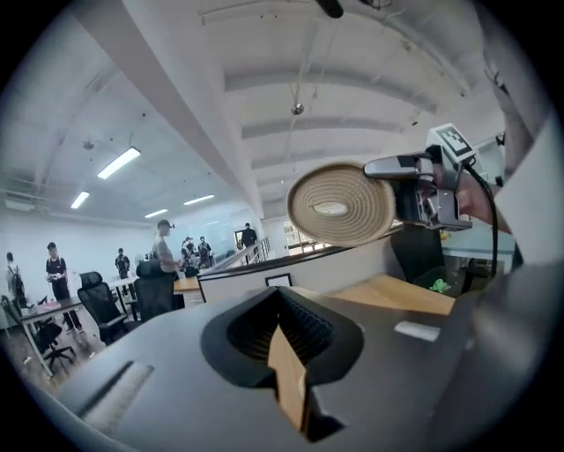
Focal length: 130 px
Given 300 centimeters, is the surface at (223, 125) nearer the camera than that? yes
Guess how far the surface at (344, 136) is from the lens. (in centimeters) 390.7 centimeters
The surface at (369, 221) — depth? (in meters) 0.201 meters
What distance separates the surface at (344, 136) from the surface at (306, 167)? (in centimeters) 203.7 centimeters
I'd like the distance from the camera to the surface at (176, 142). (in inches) 93.2 inches
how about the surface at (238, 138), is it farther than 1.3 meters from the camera yes
